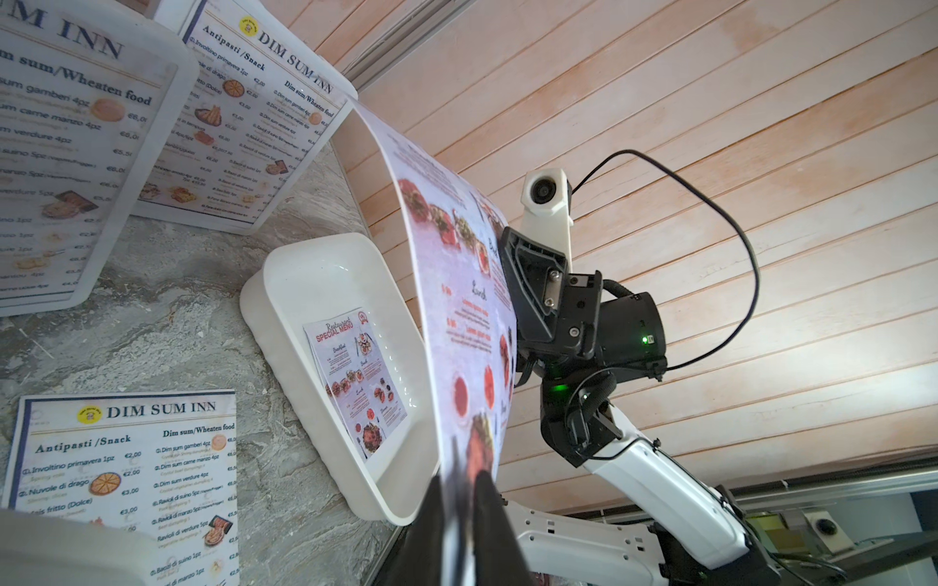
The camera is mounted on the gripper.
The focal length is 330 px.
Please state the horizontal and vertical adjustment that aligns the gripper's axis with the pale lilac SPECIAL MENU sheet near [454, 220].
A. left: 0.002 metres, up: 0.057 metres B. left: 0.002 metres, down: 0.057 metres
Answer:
A
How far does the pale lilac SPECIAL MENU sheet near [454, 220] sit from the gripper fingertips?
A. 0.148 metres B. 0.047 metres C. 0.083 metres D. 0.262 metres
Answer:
C
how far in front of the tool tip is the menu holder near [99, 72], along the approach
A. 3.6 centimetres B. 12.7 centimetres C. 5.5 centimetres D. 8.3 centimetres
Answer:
B
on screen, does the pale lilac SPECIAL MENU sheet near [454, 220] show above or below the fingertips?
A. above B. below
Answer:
A
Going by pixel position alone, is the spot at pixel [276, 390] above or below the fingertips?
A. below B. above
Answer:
B
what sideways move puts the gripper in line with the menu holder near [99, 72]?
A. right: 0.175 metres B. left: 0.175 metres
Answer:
B
